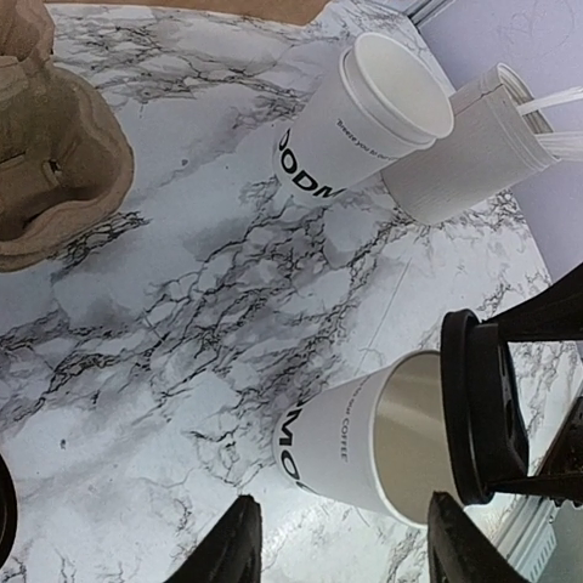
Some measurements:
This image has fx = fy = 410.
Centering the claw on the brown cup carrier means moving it 0.179m left and 0.087m up.
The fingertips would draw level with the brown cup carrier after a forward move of 0.143m.
